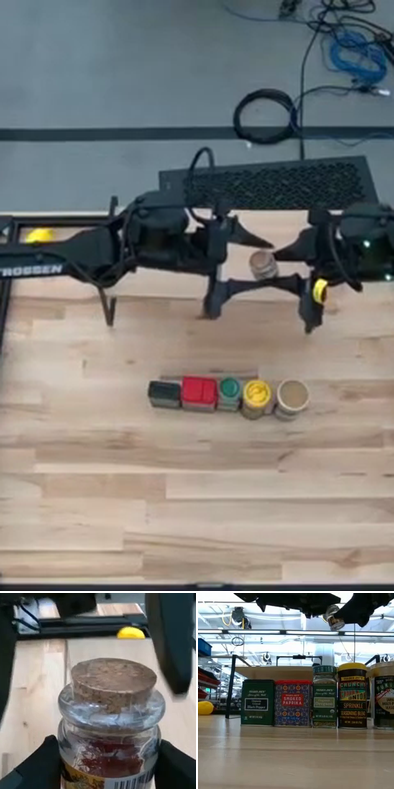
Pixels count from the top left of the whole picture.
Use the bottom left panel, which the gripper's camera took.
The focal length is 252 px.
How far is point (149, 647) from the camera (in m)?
0.394
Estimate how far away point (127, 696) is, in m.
0.077
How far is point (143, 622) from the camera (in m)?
0.686
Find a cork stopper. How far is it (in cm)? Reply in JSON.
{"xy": [113, 679], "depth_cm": 8.4}
